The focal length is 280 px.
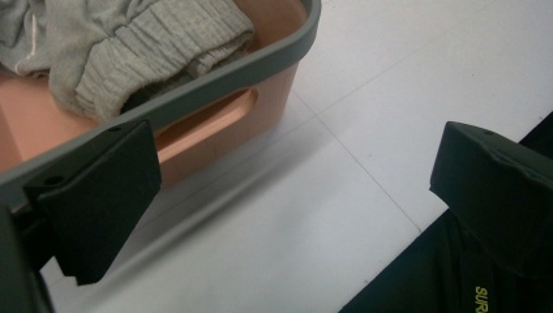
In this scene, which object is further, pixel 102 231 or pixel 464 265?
pixel 464 265

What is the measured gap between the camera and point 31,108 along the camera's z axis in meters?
0.20

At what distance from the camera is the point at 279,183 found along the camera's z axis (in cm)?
19.0

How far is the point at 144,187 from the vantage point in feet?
0.26

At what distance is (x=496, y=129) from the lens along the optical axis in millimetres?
219

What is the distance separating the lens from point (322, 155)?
0.20 m

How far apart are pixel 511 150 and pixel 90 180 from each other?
10.0 centimetres

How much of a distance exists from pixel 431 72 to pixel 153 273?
258mm

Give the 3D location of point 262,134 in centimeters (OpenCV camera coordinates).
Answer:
(-1.0, -1.6, 20.5)

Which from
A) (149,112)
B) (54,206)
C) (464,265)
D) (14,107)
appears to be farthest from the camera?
(14,107)

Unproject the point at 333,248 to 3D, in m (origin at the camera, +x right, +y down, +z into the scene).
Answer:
(0.035, 0.056, 0.174)

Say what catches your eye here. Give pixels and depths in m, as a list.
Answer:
- grey garment (123, 44): 0.162 m

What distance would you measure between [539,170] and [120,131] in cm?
10.3

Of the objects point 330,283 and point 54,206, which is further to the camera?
point 330,283

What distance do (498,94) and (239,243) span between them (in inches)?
9.52

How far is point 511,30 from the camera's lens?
270 millimetres

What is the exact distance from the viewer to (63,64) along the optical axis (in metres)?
0.16

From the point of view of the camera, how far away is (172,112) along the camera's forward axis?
11.2 centimetres
